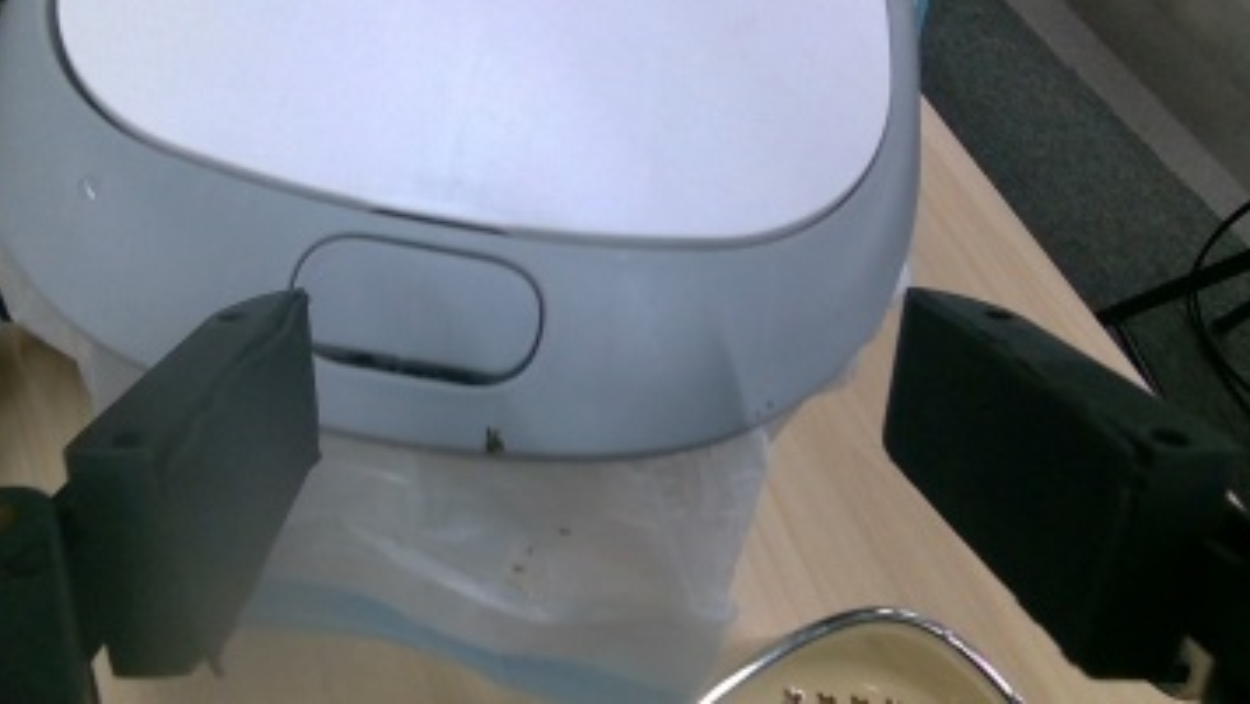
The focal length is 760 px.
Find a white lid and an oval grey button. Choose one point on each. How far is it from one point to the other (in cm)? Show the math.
White lid: pixel (593, 68), depth ≈ 14.6 cm
Oval grey button: pixel (425, 309), depth ≈ 12.6 cm
Offset across the image ≈ 5.5 cm
Depth offset = 14.6 - 12.6 = 2.0 cm
Distance = √(offset across the image² + depth offset²) = √(5.5² + 2.0²) = 5.9 cm
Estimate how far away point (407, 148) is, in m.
0.135
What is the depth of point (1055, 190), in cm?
130.6
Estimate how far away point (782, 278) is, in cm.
13.6
